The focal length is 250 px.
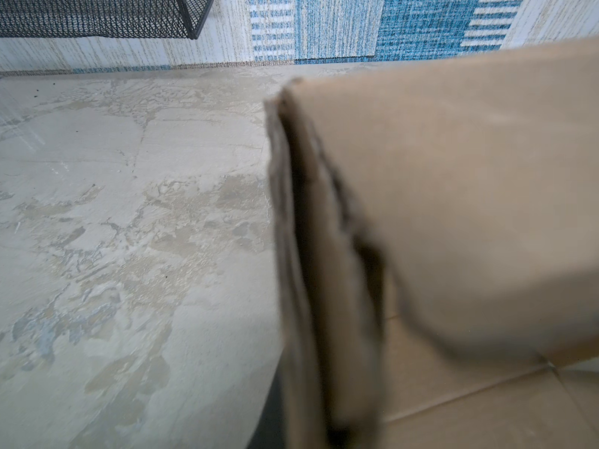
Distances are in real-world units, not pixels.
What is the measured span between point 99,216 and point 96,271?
0.175 feet

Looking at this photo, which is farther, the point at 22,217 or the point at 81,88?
the point at 81,88

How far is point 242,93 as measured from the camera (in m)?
0.331

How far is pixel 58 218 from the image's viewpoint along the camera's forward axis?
22.2 cm

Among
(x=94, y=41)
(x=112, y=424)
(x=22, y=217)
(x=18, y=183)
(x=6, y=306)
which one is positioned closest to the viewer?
(x=112, y=424)

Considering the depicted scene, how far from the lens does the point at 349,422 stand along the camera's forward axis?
0.244 ft

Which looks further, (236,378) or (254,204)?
(254,204)

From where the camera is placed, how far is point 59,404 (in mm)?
149

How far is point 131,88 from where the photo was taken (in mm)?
342

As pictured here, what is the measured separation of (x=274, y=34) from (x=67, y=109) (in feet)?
0.976

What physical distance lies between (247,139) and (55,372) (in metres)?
0.231

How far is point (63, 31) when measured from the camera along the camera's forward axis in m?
0.239

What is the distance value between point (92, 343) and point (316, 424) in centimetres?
17.7

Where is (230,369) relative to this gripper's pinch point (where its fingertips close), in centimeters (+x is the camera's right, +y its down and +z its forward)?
(-4.1, 3.5, 6.2)

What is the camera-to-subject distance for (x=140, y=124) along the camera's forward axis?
0.296m

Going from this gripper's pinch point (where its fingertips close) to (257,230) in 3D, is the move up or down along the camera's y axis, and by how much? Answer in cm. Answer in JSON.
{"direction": "up", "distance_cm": 4.4}

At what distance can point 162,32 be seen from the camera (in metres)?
0.238

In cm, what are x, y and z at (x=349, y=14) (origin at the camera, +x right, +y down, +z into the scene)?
(7.5, -29.2, 36.5)

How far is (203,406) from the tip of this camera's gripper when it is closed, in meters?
0.090

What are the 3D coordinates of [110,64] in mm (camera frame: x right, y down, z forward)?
(-300, -239, 393)

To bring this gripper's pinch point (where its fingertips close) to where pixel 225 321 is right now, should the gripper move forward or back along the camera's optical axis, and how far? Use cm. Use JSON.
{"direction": "forward", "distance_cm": 7.7}

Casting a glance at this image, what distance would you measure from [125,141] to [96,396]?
235 millimetres

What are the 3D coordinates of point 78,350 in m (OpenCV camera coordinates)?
(-0.142, 0.076, 0.165)

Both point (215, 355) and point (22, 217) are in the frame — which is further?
point (22, 217)

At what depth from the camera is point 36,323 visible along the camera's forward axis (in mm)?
173

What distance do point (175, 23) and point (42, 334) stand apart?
25.9cm

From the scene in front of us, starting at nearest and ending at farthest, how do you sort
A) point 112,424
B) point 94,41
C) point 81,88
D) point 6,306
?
1. point 112,424
2. point 6,306
3. point 81,88
4. point 94,41
